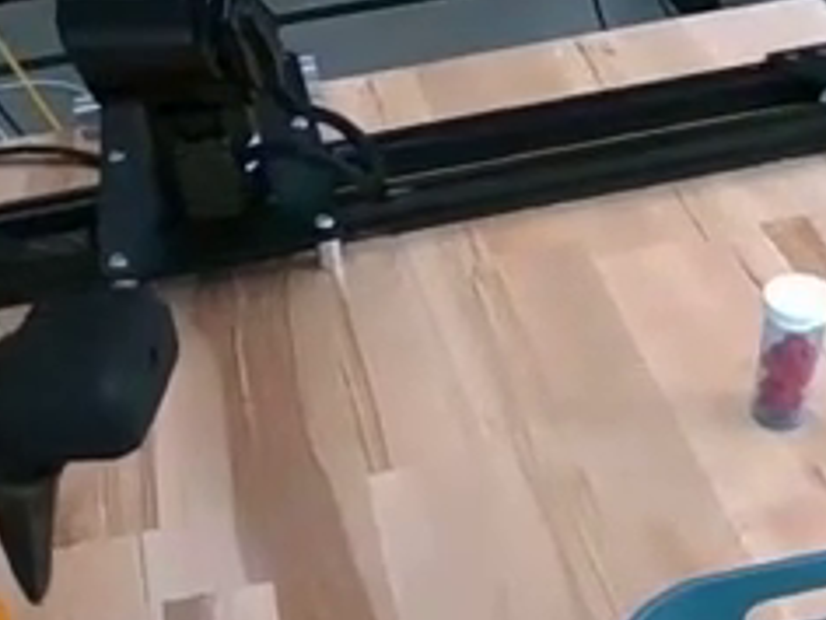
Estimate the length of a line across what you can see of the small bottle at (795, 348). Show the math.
Real size ≈ 6.4 cm
Opposite edges: (790, 430), (801, 276)
Apparent size = √((801 - 790)² + (430 - 276)²) = 154 px
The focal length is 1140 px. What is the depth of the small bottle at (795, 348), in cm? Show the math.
Depth = focal length × real size / apparent size = 1140 × 6.4 / 154 = 47.4 cm
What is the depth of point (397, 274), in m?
0.576
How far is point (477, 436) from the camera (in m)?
0.487
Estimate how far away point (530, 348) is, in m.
0.523
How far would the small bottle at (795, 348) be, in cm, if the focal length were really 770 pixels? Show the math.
Depth = focal length × real size / apparent size = 770 × 6.4 / 154 = 32.0 cm
